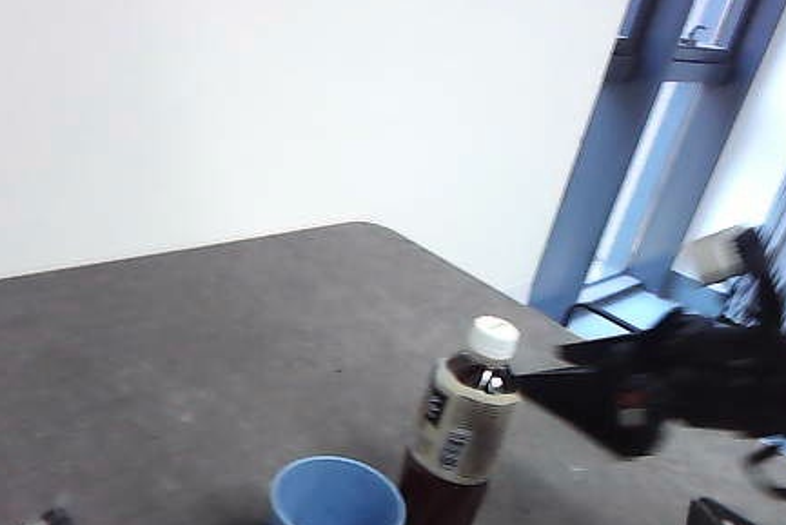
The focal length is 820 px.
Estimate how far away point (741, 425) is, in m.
0.465
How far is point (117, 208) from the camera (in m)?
0.919
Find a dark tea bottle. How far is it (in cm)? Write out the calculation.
Pixel: (451, 473)
Endpoints: (414, 438), (493, 462)
Size in pixels = sqrt((493 - 414)**2 + (462 - 438)**2) = 83 px
Physical size ~ 6.0 cm
Distance from the camera = focal length * physical size / size in pixels = 820 * 6.0 / 83 = 59.3 cm
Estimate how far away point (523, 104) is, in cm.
145.8
